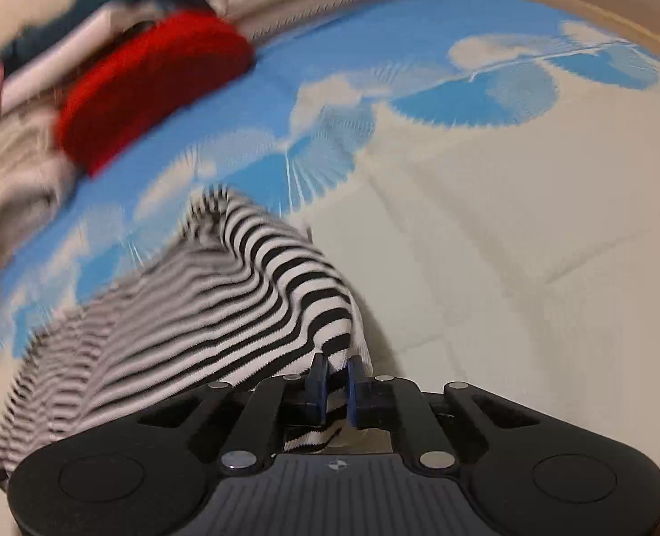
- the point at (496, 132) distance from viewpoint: 13.0 in.
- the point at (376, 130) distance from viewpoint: 15.8 in.
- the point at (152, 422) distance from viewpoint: 2.7 in.
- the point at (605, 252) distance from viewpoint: 8.2 in.
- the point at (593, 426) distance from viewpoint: 5.8 in.
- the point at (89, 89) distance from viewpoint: 23.9 in.
